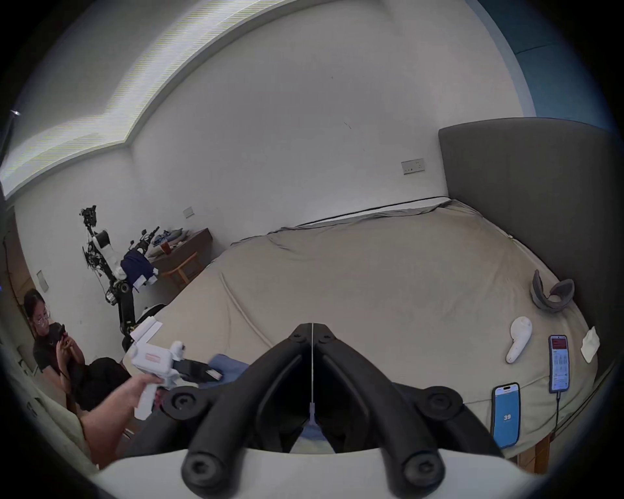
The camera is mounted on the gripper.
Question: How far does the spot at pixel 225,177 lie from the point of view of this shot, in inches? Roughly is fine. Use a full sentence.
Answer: From where the picture was taken, the spot at pixel 225,177 is about 58 in away.

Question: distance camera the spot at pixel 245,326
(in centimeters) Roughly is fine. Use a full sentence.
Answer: The estimated depth of the spot at pixel 245,326 from the camera is 64 cm.

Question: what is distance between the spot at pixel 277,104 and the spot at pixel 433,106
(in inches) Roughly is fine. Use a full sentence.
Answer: The vector from the spot at pixel 277,104 to the spot at pixel 433,106 has a length of 45 in.

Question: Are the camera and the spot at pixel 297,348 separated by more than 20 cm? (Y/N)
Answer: N

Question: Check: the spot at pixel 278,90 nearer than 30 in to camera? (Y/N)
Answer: N

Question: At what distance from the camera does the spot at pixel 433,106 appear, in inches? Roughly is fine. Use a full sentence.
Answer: From where the picture was taken, the spot at pixel 433,106 is about 34 in away.

